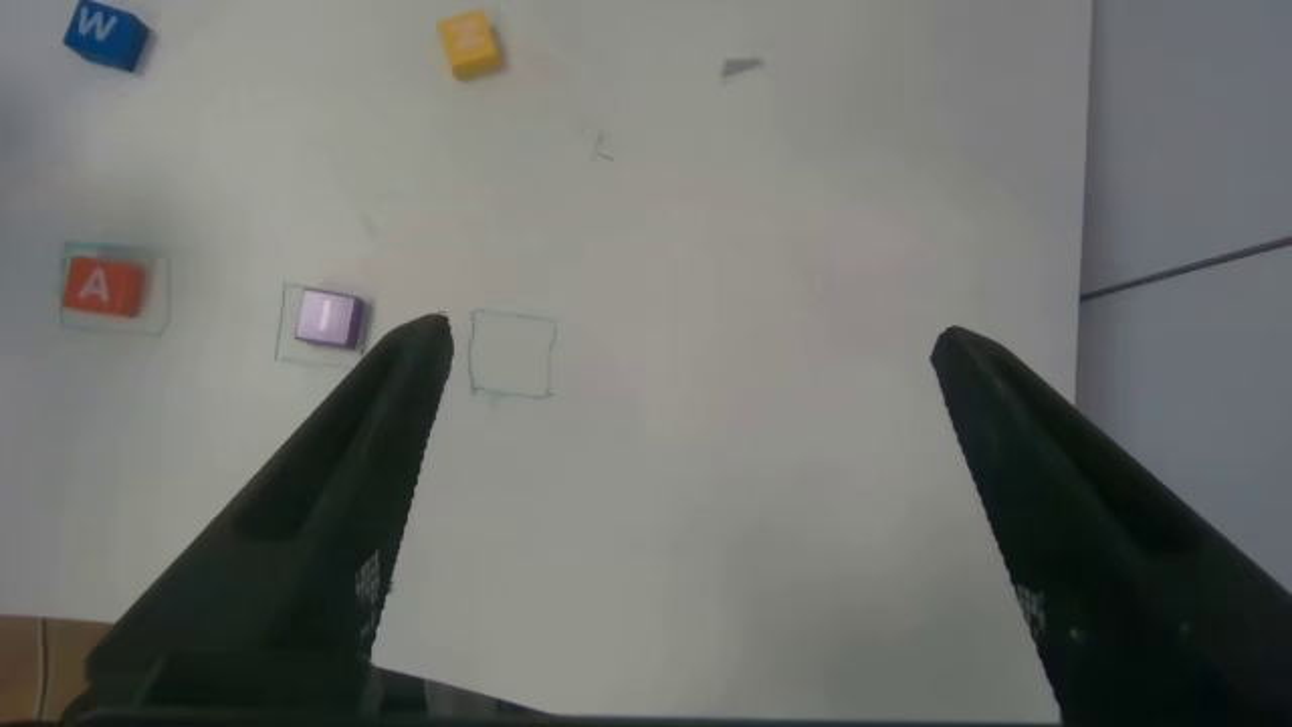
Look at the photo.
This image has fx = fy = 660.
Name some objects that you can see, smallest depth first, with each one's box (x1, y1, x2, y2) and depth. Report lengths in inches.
1. red letter block: [63, 256, 145, 317], 14.0 in
2. purple letter block: [295, 289, 363, 349], 14.5 in
3. blue letter block: [65, 0, 149, 71], 14.5 in
4. yellow letter block: [438, 10, 503, 81], 15.2 in

